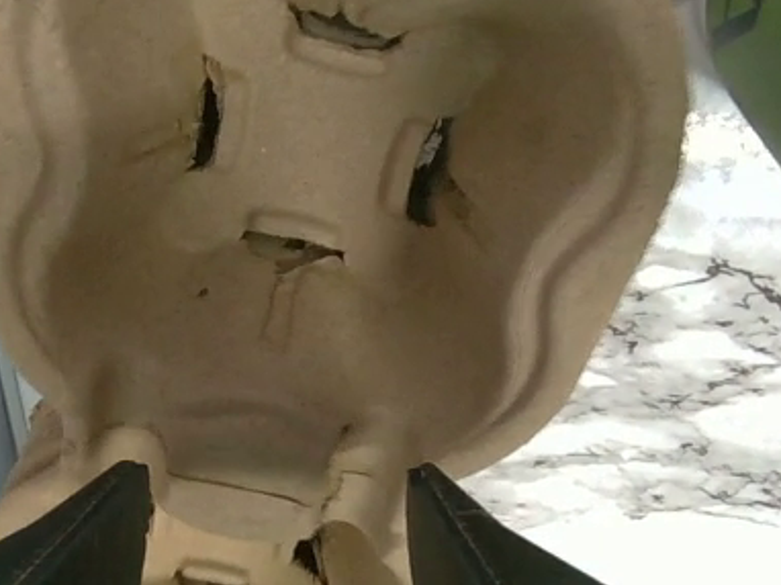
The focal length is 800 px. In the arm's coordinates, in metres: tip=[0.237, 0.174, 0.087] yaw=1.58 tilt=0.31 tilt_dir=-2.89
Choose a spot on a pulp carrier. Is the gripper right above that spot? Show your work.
Pulp carrier: at (305, 119)
Going straight down, the gripper lands at: (280, 449)
Offset right in the picture ~ 0.001 m
Offset up in the picture ~ 0.053 m
Picture right, in the arm's axes = (cos(yaw), sin(yaw)) = (cos(1.58), sin(1.58)) = (-0.009, 1.000)
Picture up, in the arm's axes = (-sin(yaw), cos(yaw)) = (-1.000, -0.009)
Move = offset right * picture right + offset up * picture up = 0.001 * (-0.009, 1.000) + 0.053 * (-1.000, -0.009) = (-0.053, 0.001) m
Goal = tip + move = (0.237, 0.174) + (-0.053, 0.001) = (0.184, 0.175) m
Distance to move = sqrt((-0.053)**2 + 0.001**2) = 0.053 m
Lined up (within 0.02 m)? 0.053 >= 0.02, so no
